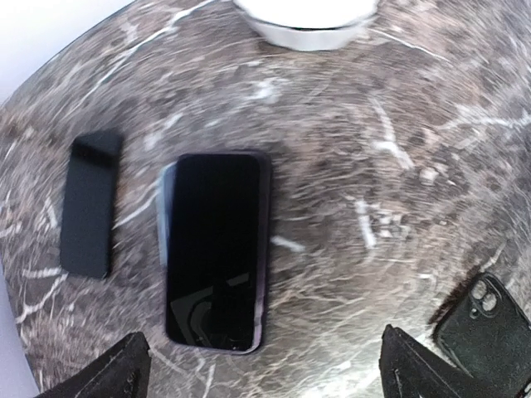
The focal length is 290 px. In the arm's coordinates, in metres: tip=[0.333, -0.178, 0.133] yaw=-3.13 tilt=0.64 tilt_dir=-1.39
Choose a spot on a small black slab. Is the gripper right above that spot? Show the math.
Small black slab: pixel (90, 204)
Where the gripper would land: (284, 303)
Offset right in the image ≈ -0.182 m
Offset up in the image ≈ 0.084 m
Image right, in the arm's axes = (cos(yaw), sin(yaw)) = (cos(-3.13), sin(-3.13)) = (-1.000, -0.012)
Image up, in the arm's axes = (-sin(yaw), cos(yaw)) = (0.012, -1.000)
Move = offset right · image right + offset up · image up = -0.182 · (-1.000, -0.012) + 0.084 · (0.012, -1.000) = (0.183, -0.082) m
Target = tip + move = (0.333, -0.178) + (0.183, -0.082) = (0.516, -0.260) m
Length of the move = √(0.183² + (-0.082)²) = 0.201 m
Lined up (within 0.02 m)? 0.201 ≥ 0.02, so no
